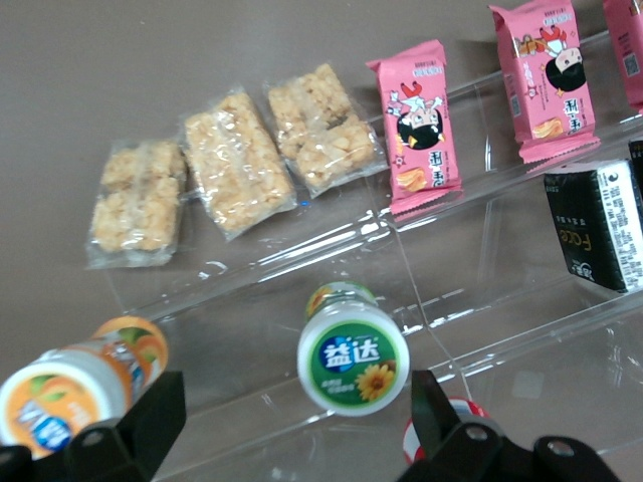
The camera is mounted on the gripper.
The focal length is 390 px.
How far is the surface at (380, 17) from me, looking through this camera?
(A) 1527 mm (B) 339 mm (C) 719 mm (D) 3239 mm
(B)
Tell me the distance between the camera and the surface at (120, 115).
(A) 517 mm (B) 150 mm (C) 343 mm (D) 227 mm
(C)
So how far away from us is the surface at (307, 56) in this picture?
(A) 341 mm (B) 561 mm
(A)
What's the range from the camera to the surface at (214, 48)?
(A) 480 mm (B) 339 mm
(B)
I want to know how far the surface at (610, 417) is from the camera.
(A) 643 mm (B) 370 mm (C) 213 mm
(B)
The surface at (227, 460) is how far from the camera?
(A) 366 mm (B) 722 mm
(A)
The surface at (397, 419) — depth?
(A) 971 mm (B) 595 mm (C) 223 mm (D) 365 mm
(D)
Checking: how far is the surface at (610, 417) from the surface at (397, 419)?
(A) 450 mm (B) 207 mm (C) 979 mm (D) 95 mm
(B)
